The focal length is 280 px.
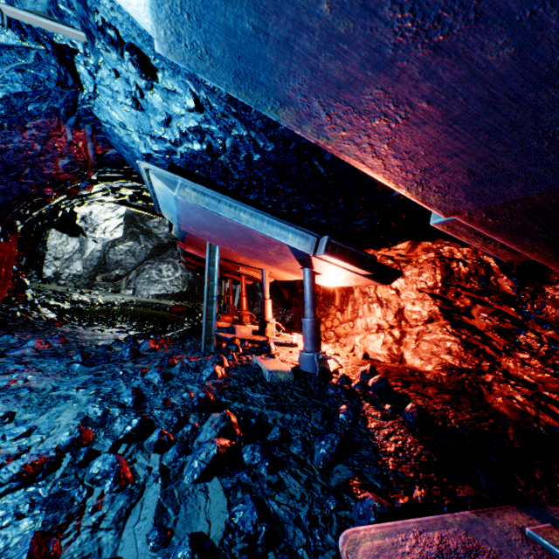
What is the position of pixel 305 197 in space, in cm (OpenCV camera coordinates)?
(23, -73, 250)

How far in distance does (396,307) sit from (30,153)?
6.25 metres

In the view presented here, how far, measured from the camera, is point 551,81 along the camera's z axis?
0.72 metres

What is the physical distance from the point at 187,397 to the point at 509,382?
11.9 ft

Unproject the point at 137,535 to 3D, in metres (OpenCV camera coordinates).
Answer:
(-0.65, 1.18, 1.29)

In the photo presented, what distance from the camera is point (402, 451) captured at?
208 centimetres

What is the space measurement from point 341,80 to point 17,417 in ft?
10.2

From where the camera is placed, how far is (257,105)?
116 centimetres

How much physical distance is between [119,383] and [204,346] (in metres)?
1.63

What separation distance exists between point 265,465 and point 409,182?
189 cm

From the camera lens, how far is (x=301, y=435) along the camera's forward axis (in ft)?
7.57

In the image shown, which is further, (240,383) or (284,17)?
(240,383)

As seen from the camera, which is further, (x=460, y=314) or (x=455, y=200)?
(x=460, y=314)

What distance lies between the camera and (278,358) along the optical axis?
413 centimetres

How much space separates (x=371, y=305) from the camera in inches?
235

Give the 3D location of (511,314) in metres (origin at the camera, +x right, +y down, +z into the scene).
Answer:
(2.97, 0.44, 3.58)

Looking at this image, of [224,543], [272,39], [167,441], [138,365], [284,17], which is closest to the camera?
[284,17]

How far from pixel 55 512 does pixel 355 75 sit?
7.38 feet

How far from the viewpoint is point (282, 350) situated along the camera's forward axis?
5191 mm

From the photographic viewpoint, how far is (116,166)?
468 centimetres

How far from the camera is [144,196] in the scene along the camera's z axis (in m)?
7.79

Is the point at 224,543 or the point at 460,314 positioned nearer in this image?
the point at 224,543

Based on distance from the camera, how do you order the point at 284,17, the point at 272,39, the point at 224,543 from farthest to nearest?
the point at 224,543
the point at 272,39
the point at 284,17
